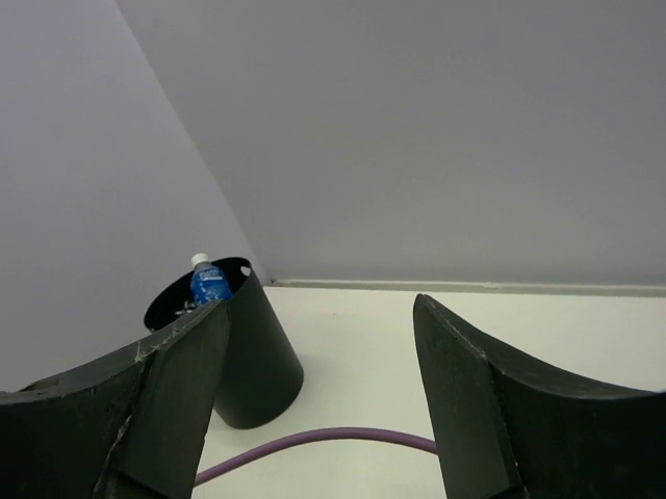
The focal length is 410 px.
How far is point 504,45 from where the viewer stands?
0.58 metres

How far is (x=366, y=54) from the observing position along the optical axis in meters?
0.68

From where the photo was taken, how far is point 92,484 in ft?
0.23

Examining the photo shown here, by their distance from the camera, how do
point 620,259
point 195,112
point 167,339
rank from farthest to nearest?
point 195,112, point 620,259, point 167,339

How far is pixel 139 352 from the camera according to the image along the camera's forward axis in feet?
0.31

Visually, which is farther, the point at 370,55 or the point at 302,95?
the point at 302,95

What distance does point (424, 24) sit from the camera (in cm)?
61.2

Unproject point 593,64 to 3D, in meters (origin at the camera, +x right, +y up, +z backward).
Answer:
(0.343, 0.249, -0.540)

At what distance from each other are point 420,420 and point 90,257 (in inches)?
26.68

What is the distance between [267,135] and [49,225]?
17.87 inches

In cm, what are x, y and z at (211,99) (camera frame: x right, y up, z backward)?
(-27.6, 34.4, -91.7)

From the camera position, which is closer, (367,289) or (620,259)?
(620,259)

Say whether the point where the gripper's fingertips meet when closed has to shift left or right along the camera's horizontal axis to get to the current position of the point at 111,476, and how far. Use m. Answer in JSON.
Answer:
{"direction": "left", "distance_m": 0.034}

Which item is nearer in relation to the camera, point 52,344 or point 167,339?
point 167,339

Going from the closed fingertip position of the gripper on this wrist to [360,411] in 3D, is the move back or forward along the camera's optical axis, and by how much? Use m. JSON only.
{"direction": "forward", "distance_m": 0.509}

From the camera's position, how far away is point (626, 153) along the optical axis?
57.9 centimetres

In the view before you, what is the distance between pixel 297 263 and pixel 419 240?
15.13 inches

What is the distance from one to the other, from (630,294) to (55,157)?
3.391 feet

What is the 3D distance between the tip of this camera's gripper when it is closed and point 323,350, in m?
0.69

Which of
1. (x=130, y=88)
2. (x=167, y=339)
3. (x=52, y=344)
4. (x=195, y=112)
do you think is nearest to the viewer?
(x=167, y=339)

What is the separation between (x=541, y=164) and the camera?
0.65 metres

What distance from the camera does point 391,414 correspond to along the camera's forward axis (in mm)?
631

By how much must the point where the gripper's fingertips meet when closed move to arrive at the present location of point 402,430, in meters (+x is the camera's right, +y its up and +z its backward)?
(0.104, -0.243, -0.452)

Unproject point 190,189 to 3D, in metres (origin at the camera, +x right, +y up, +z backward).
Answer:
(-0.344, 0.150, -0.979)

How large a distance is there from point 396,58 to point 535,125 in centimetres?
24.1

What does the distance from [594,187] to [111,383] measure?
2.358ft

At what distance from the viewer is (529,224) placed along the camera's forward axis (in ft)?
2.35
